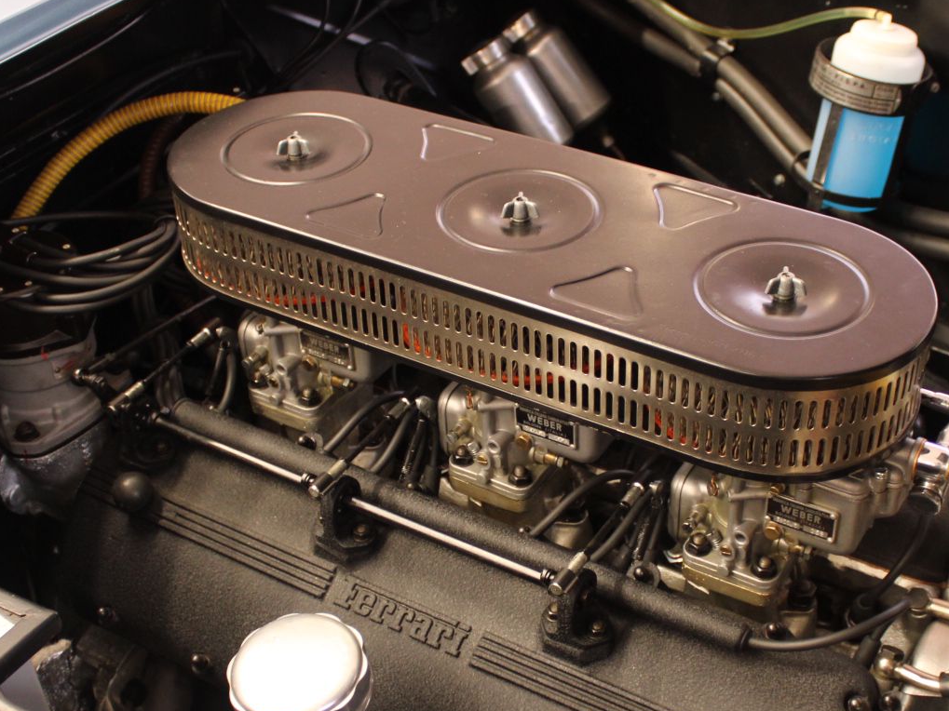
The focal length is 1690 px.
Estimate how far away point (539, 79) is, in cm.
136.6
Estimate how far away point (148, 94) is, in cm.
123.2
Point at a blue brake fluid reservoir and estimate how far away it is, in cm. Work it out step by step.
Position in the image: (862, 110)
Edges: (841, 208), (882, 20)
Apparent size = √((882 − 841)² + (208 − 20)²) = 192 px
Real size ≈ 13.6 cm
Depth = focal length × real size / apparent size = 1690 × 13.6 / 192 = 119.7 cm
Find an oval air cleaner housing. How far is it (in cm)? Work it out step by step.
Position in the image: (565, 280)
Edges: (169, 167), (919, 376)
Apparent size = √((919 − 169)² + (376 − 167)²) = 779 px
Real size ≈ 45.6 cm
Depth = focal length × real size / apparent size = 1690 × 45.6 / 779 = 98.9 cm
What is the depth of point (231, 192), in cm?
104.6
